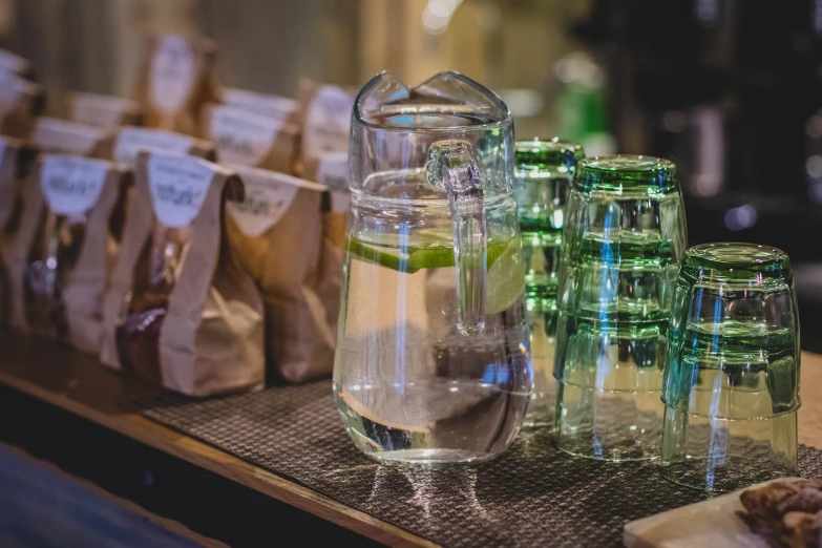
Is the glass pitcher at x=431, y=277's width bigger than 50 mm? Yes
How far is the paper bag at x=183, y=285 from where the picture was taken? ~1079 mm
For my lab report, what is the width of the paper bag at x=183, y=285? ~97 mm
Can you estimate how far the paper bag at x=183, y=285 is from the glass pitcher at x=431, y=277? ~235 mm
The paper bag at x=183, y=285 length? ~162 mm
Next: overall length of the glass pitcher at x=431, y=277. ~223 mm
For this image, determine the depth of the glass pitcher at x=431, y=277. ~912 mm
